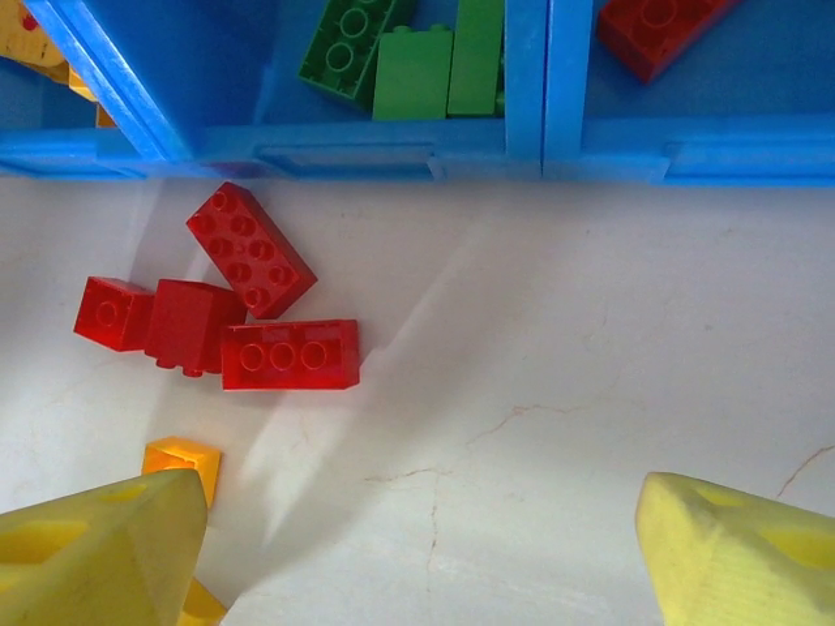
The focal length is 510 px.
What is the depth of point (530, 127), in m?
0.17
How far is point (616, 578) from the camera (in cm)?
22.3
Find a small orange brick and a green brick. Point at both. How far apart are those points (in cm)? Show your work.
Small orange brick: pixel (172, 453), depth ≈ 25.5 cm
Green brick: pixel (415, 59), depth ≈ 21.0 cm
Offset across the image ≈ 21.3 cm
Depth offset = 25.5 - 21.0 = 4.5 cm
Total distance = √(offset across the image² + depth offset²) = √(21.3² + 4.5²) = 21.8 cm
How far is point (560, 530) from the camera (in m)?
0.23
